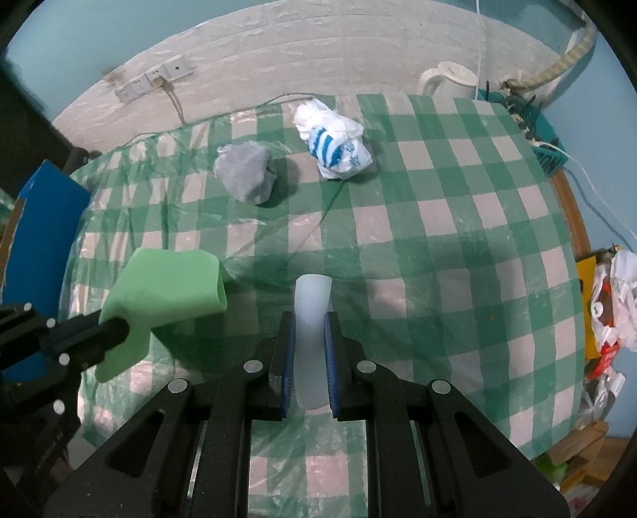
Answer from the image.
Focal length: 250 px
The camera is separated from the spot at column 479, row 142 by 20.1cm.
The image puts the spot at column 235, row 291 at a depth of 20.2cm.
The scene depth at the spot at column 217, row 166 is 18.7cm.
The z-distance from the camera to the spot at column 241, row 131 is 24.2cm.
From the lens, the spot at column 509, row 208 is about 17.7cm away.
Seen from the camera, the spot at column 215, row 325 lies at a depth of 19.2cm.
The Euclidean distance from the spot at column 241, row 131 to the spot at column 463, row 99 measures 27.1cm.
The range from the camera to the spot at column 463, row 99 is 20.8cm.
